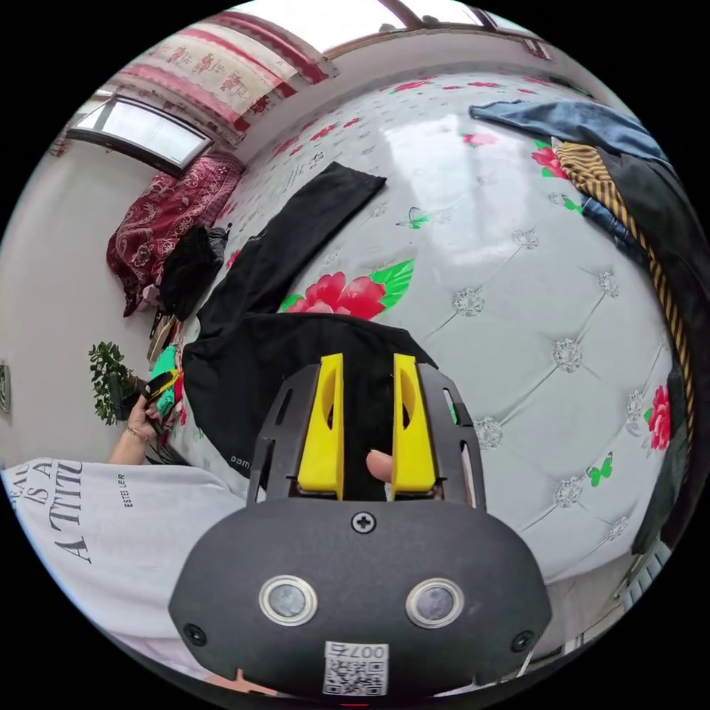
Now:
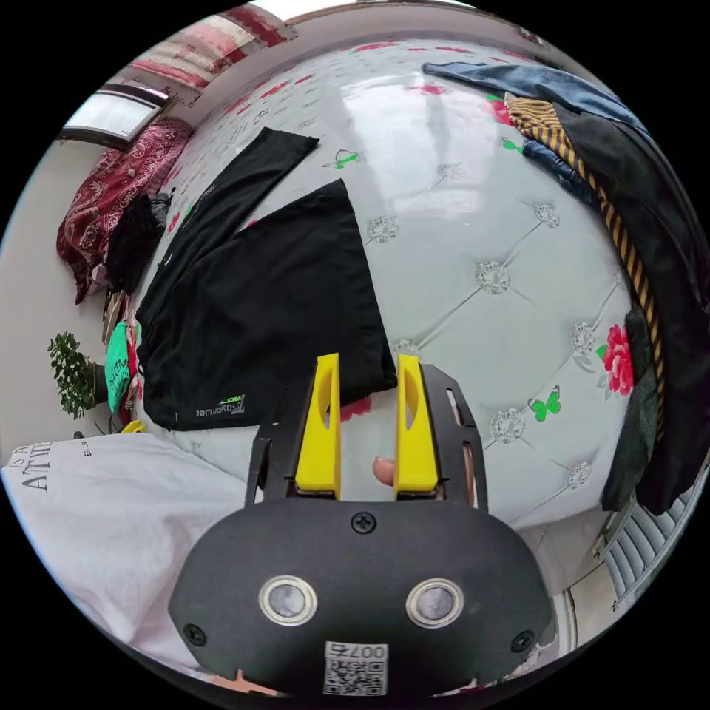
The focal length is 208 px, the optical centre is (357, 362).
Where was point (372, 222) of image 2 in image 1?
[457, 293]
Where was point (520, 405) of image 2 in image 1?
[579, 473]
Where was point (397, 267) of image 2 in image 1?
[482, 344]
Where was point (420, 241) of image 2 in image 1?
[503, 318]
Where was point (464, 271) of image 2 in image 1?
[542, 350]
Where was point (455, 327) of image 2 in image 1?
[533, 405]
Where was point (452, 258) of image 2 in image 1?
[532, 336]
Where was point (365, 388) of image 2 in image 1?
hidden
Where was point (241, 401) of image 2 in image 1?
hidden
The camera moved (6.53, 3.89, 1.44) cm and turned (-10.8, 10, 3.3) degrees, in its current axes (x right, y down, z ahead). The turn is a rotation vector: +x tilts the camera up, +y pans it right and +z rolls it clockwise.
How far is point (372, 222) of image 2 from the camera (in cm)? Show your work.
Same point in image 1: (457, 293)
Lens distortion: too large to triangulate
Depth by eye ≈ 25.0 cm
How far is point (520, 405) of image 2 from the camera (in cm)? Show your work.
Same point in image 1: (579, 473)
Lens distortion: too large to triangulate
Depth by eye ≈ 19.3 cm
